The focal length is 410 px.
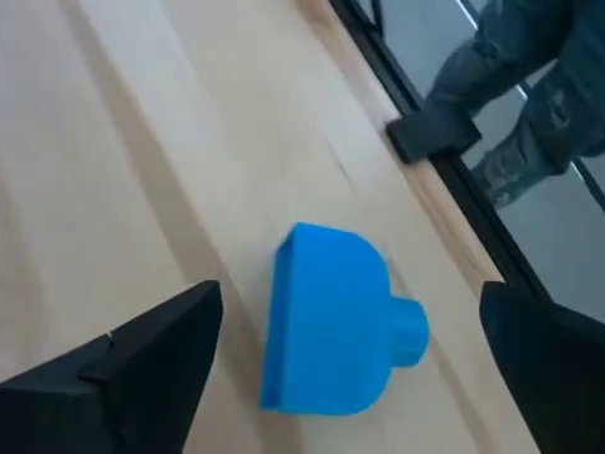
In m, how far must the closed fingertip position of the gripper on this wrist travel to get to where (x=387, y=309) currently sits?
0.039

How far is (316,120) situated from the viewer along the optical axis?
0.682ft

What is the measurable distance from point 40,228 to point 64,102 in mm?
56

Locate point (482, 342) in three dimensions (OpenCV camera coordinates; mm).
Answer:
(84, 54, 186)

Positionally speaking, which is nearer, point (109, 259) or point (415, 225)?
point (109, 259)

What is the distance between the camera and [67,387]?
5.7cm

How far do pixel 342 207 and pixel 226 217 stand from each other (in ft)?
0.178

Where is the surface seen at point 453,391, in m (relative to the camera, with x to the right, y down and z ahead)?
(0.065, 0.071, 0.173)

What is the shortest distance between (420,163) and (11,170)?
0.600ft

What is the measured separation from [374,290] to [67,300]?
4.25 inches

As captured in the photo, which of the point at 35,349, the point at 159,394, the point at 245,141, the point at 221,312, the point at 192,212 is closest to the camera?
the point at 159,394

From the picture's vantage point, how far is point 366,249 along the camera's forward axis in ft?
0.490

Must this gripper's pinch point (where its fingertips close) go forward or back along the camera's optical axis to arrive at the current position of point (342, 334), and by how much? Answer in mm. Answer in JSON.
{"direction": "forward", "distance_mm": 26}

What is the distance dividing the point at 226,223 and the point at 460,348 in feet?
0.389

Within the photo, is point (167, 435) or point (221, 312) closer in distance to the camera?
point (167, 435)

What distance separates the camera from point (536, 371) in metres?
0.082

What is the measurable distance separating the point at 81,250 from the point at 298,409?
0.320 feet

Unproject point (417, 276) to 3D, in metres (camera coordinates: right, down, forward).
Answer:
(0.054, 0.023, 0.190)

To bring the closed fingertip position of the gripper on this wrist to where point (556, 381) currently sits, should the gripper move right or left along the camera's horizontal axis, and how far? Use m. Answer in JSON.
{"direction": "right", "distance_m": 0.034}

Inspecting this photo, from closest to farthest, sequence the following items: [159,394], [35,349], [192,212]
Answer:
[159,394] → [35,349] → [192,212]

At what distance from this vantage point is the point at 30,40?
0.589 ft

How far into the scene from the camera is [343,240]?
14.8 centimetres

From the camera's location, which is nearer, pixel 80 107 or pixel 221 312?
pixel 221 312

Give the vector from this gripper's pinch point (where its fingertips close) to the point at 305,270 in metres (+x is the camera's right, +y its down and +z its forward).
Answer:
(-0.014, -0.005, 0.031)

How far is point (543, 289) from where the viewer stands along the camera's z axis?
0.688ft

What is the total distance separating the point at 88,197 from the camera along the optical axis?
16.1 centimetres

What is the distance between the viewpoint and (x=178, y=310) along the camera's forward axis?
87mm
